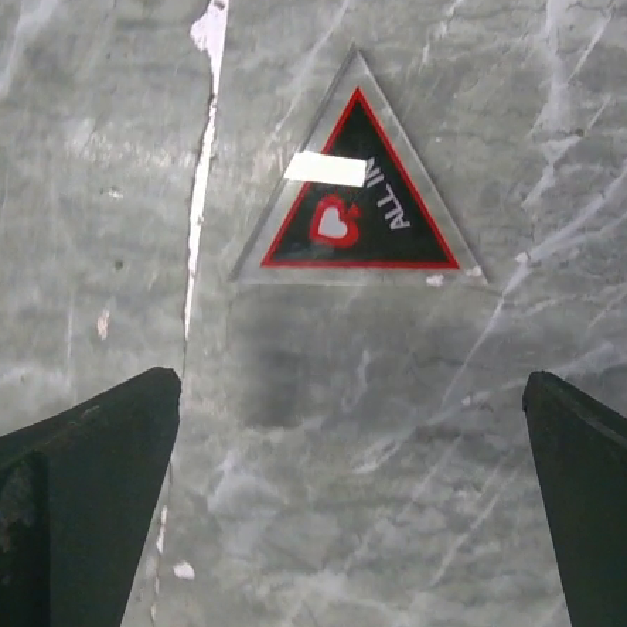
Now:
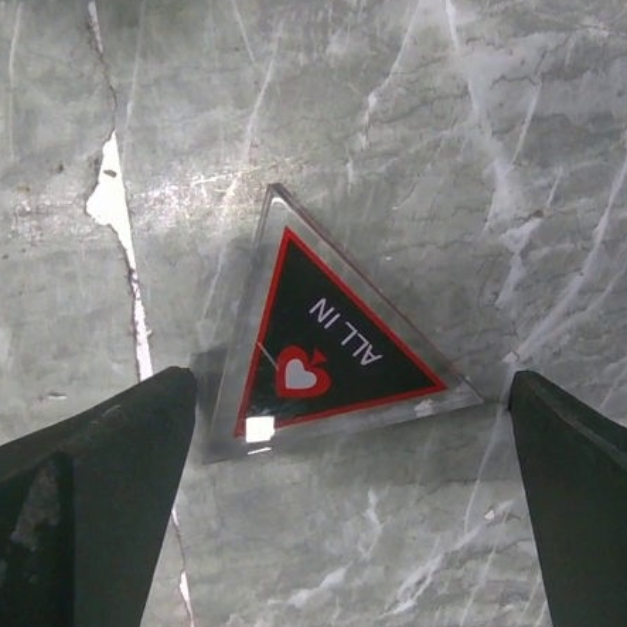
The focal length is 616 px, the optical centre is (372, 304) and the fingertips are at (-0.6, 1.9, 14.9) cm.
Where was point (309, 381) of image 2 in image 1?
[340, 231]
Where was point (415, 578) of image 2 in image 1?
[384, 443]
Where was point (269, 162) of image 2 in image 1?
[358, 28]
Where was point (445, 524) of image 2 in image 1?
[424, 398]
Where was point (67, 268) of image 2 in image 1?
[158, 79]
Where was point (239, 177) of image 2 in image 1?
[329, 36]
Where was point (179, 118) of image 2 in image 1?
out of view
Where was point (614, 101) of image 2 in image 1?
out of view
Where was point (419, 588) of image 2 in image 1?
[386, 453]
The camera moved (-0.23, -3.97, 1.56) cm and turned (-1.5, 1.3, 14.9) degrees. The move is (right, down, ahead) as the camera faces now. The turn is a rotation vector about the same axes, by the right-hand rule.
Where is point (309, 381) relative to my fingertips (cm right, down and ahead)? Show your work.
Match in image 1: (340, 231)
Lens distortion: small
Without the rotation = (340, 231) rotated by (1.5, -1.3, -14.9) degrees = (306, 227)
Disparity in y = 227 - 381 = -154 px
Pixels from centre = 227 - 304 = -77 px
Depth = (focal length · move down - pixels from centre · move ahead) / disparity = (616 · (-3.97) - (-77) · 1.56) / (-154) = (-2445.52 - (-120.12)) / (-154) = -2325.4 / (-154) = 15.1 cm
Right of the camera = (x - centre x) · depth / focal length = (309 - 372) · 15.1 / 616 = -1.5 cm
Down from the camera = (y - centre y) · depth / focal length = (381 - 304) · 15.1 / 616 = 1.9 cm
Offset = (right, down, depth) - fingertips = (-1.5, 1.9, 15.1) - (-0.6, 1.9, 14.9) = (-0.9, 0.0, 0.2) cm
Would closing now pinch that exact spot? yes
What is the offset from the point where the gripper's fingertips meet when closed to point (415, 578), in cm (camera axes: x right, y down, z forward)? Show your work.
Match in image 1: (384, 443)
Lens distortion: small
Without the rotation = (384, 443) rotated by (1.5, -1.3, -14.9) degrees = (403, 420)
Disparity in y = 420 - 578 = -158 px
Pixels from centre = 420 - 304 = 116 px
Depth = (focal length · move down - pixels from centre · move ahead) / disparity = (616 · (-3.97) - 116 · 1.56) / (-158) = (-2445.52 - 180.96) / (-158) = -2626.48 / (-158) = 16.6 cm
Right of the camera = (x - centre x) · depth / focal length = (415 - 372) · 16.6 / 616 = 1.2 cm
Down from the camera = (y - centre y) · depth / focal length = (578 - 304) · 16.6 / 616 = 7.4 cm
Offset = (right, down, depth) - fingertips = (1.2, 7.4, 16.6) - (-0.6, 1.9, 14.9) = (1.8, 5.5, 1.7) cm
Would closing now pinch that exact spot? no
